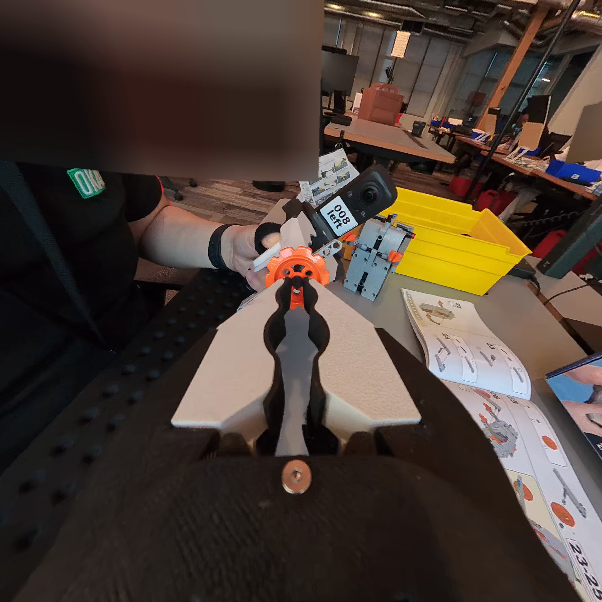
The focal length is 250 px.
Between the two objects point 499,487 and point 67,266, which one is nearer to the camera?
point 499,487

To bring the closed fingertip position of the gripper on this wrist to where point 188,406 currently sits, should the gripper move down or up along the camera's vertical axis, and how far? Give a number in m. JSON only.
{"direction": "down", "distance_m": 0.042}

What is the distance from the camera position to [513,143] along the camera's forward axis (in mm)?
3131

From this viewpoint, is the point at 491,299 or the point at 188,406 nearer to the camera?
the point at 188,406

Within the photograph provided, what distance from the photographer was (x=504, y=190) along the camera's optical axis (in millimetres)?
2991

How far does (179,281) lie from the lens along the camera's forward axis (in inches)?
18.95

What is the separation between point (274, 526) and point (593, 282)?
3319mm

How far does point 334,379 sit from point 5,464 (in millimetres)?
273

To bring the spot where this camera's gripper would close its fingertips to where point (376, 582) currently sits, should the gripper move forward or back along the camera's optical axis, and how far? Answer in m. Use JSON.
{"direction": "back", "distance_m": 0.115}

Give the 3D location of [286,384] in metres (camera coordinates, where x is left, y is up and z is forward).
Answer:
(0.015, -0.088, 0.266)

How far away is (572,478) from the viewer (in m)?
0.23

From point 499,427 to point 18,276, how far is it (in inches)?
17.35

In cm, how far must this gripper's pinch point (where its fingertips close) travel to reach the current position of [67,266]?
19.0

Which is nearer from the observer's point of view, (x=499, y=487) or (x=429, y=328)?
(x=499, y=487)

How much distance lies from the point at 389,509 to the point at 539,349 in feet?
1.57

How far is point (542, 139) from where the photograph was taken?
8.701 feet

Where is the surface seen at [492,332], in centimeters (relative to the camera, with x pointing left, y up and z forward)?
(-29.6, -4.9, 39.0)

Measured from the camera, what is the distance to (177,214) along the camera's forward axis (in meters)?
0.39

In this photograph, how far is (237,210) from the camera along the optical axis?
2290 millimetres

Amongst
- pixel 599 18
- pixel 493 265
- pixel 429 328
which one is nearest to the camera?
pixel 429 328

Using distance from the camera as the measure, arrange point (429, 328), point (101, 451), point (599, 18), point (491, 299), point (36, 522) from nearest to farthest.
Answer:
point (36, 522) < point (101, 451) < point (429, 328) < point (491, 299) < point (599, 18)

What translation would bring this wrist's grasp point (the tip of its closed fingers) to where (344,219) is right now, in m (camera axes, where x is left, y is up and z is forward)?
(-0.051, 0.081, 0.138)

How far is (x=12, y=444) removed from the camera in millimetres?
189

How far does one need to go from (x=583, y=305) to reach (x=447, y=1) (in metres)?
7.68

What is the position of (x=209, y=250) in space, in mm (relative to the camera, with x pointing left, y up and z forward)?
(123, 67, 338)

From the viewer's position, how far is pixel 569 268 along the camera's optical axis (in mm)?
563

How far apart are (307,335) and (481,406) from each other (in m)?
0.21
